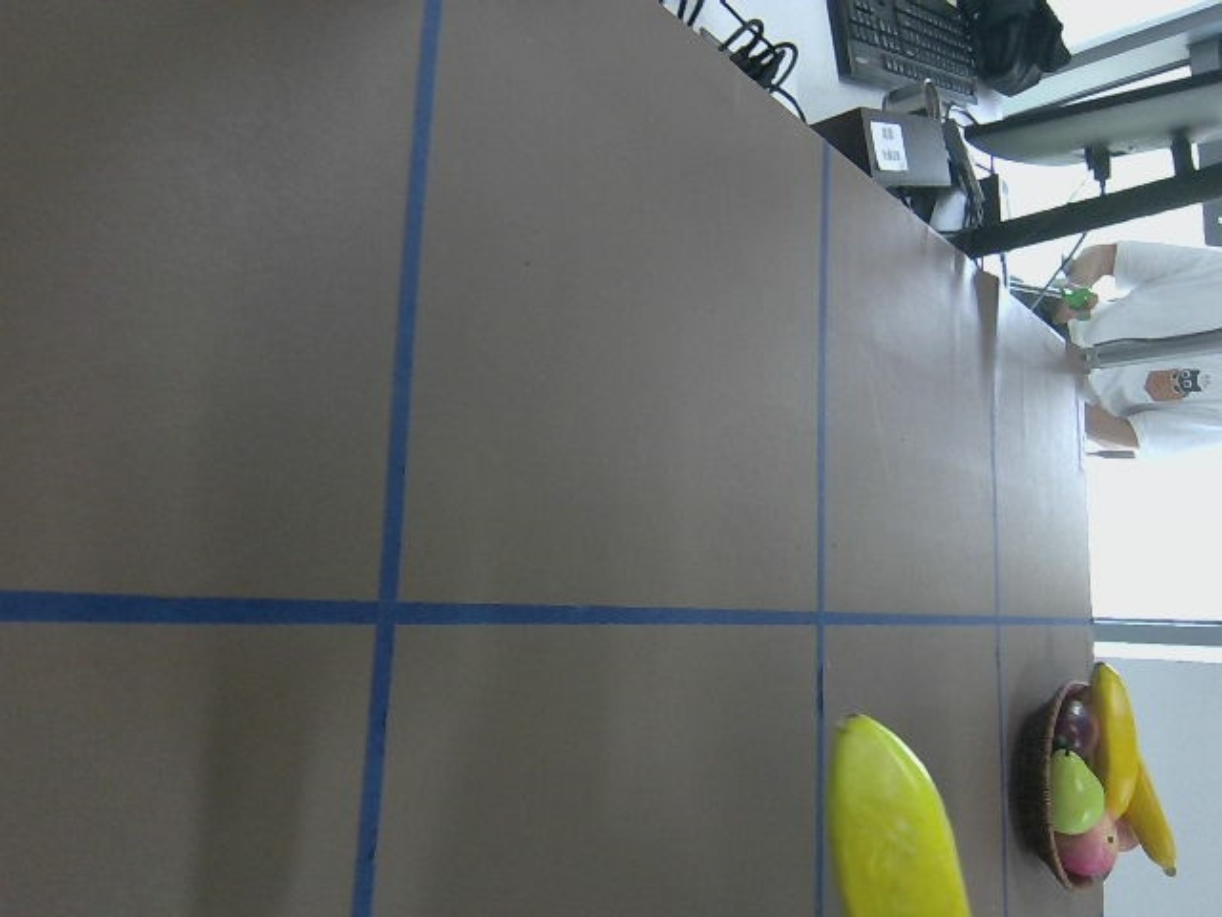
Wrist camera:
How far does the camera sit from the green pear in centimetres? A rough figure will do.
Around 93 cm.
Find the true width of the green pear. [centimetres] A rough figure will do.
Around 5 cm.
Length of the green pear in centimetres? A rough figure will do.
Around 8 cm.
